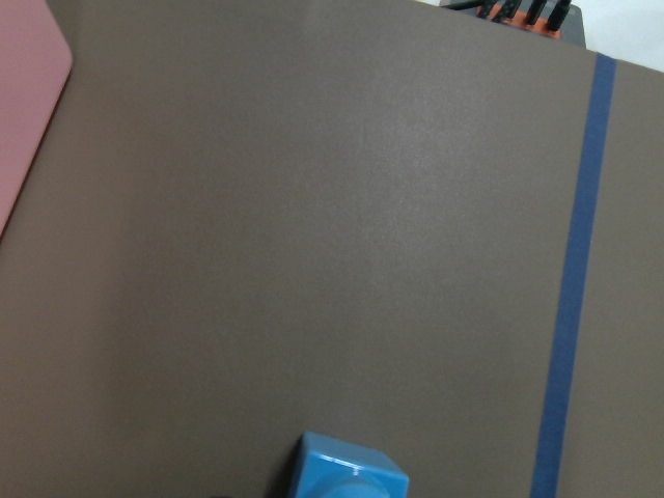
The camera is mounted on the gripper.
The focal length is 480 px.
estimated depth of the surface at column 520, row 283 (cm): 20
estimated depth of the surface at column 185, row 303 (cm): 18
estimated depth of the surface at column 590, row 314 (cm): 20
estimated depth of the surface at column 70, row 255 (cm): 18
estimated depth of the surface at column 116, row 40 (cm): 20
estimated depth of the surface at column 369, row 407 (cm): 18
